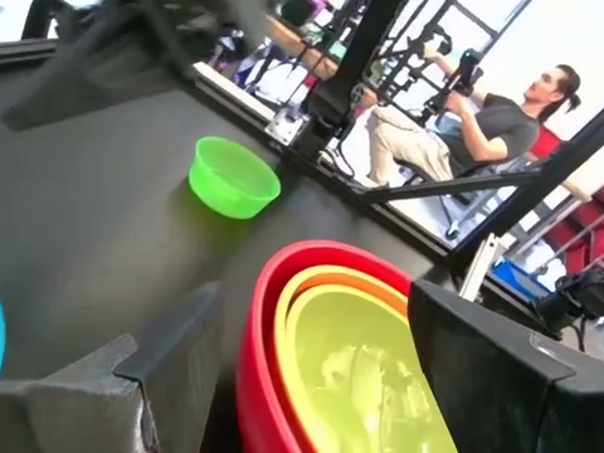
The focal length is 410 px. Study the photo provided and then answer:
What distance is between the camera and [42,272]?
0.30 metres

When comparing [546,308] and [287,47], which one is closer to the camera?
[546,308]

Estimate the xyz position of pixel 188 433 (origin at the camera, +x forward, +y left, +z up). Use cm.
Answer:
(7.6, 2.2, -4.0)

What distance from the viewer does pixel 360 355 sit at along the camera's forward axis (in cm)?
35.8

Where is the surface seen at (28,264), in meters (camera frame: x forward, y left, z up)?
(0.297, 0.209, -0.029)

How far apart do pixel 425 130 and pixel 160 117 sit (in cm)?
171.9

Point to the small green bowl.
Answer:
(233, 179)

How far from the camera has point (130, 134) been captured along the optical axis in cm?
51.6

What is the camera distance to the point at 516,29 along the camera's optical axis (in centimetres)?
335.2

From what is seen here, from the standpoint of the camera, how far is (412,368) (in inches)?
13.99

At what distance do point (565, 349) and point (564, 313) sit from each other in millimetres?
821

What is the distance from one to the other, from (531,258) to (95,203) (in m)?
3.86

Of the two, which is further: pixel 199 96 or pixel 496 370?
pixel 199 96

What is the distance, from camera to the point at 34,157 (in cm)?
38.5

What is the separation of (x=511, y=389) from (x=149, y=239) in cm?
37.4

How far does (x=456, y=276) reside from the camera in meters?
0.75

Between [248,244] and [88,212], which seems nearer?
[88,212]

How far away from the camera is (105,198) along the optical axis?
40.1 centimetres
